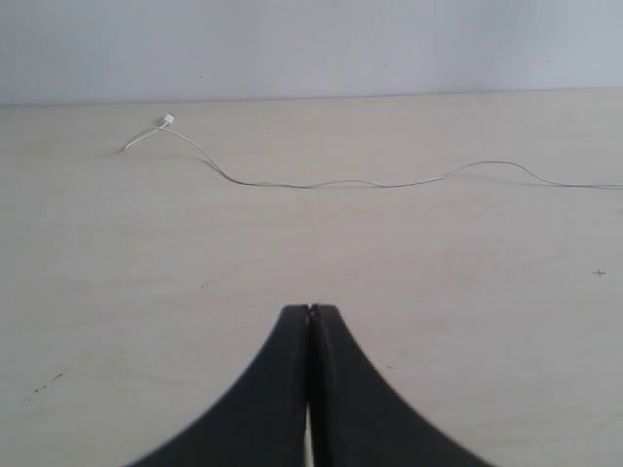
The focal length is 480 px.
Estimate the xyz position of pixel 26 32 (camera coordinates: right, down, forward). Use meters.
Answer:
(-0.331, -0.210, 0.566)

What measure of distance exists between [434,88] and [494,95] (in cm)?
8.4

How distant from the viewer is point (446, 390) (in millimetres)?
298

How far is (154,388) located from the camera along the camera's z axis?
0.29 m

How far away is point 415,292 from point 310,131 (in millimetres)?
281

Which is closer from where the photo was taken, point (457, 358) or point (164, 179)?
point (457, 358)

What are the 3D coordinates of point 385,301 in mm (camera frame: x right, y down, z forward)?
(57, 66, 357)

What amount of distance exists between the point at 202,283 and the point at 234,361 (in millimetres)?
77

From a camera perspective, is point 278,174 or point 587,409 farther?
point 278,174

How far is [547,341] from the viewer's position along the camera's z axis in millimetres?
331

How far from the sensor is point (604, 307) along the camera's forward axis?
358 mm

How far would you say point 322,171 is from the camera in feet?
1.66

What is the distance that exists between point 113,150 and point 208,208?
0.532 feet

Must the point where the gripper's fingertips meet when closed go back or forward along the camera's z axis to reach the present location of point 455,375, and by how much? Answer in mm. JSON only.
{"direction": "forward", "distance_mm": 187}

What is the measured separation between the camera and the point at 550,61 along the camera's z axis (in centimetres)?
71.4

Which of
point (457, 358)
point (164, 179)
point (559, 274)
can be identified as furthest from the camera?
point (164, 179)

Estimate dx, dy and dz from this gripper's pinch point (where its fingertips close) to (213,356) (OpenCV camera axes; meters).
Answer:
(-0.064, 0.063, 0.194)

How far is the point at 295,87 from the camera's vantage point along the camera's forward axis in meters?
0.67

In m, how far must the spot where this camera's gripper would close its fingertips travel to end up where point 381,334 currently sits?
0.22

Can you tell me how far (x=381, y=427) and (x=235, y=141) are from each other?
1.672 feet

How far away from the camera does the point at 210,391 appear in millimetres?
293

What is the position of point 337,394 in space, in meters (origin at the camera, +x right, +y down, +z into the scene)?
(0.004, 0.029, 0.077)

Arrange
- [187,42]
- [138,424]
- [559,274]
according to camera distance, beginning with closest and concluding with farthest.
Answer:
[138,424]
[559,274]
[187,42]

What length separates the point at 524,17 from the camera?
66.6cm

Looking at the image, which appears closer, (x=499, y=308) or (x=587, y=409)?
(x=587, y=409)

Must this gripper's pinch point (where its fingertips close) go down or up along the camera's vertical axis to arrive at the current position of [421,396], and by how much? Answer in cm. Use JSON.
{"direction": "down", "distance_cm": 8.1}

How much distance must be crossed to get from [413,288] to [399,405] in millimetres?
301
